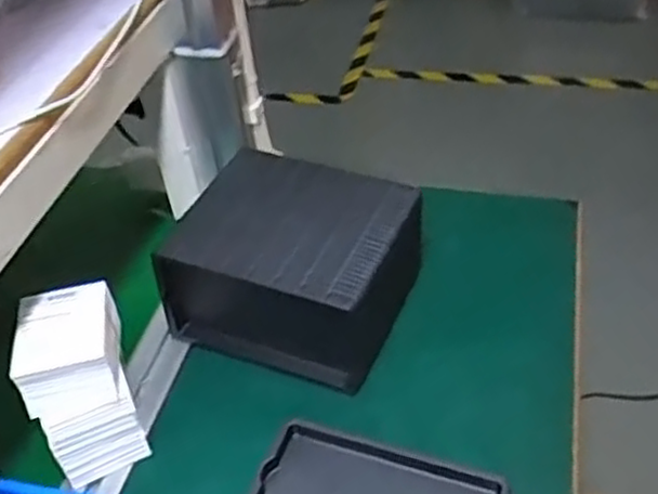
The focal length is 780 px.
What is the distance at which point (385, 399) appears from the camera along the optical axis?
1.893ft

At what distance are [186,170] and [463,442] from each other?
0.321m

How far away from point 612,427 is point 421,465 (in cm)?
132.0

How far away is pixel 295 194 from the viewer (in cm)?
60.5

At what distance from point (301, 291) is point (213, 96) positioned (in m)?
0.214

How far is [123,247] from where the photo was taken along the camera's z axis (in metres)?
0.746

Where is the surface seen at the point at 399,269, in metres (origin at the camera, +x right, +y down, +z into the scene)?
(0.055, 0.017, 0.612)

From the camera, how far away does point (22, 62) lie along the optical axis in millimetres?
504

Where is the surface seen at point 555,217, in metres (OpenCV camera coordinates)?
(0.200, -0.026, 0.692)

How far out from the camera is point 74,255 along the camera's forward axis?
73.4 cm

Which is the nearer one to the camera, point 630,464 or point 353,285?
point 353,285

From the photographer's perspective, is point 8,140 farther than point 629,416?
No

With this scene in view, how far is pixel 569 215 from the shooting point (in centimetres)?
69.5

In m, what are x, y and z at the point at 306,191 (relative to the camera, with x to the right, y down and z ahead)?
(-0.017, -0.043, 0.607)

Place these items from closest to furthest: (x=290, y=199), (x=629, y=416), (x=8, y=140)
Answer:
(x=8, y=140), (x=290, y=199), (x=629, y=416)

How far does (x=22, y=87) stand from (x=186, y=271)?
0.174 metres

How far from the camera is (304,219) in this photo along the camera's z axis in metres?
0.581

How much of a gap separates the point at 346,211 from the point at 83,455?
25.0 centimetres

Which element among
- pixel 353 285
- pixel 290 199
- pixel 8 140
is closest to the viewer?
pixel 8 140

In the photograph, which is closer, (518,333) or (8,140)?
(8,140)

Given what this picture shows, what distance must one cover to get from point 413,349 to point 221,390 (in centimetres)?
15.1

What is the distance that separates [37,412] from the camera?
1.589 ft

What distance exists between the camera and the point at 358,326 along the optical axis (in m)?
0.584
